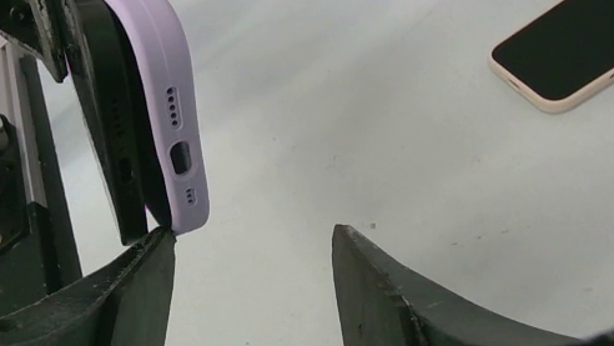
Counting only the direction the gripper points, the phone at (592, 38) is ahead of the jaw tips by eight inches.
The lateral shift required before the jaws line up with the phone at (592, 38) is nine inches right.
